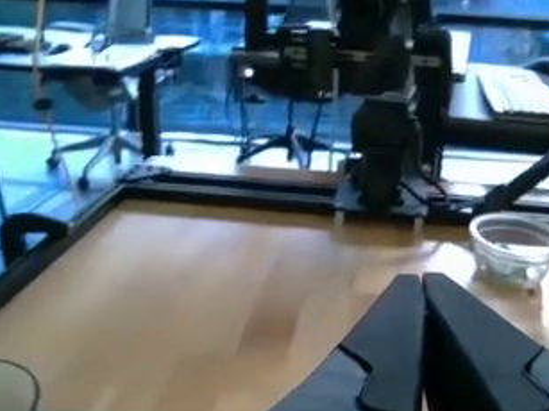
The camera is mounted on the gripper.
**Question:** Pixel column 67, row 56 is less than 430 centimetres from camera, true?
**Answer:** yes

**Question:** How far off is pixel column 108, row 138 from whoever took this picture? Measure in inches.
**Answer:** 130.1 inches

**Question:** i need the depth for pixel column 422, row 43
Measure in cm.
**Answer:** 57.2 centimetres

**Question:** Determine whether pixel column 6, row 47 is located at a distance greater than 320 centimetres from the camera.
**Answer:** no

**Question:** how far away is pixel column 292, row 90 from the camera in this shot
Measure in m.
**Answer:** 0.628 metres

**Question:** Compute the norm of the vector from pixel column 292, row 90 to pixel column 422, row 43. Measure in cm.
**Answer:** 14.7 centimetres

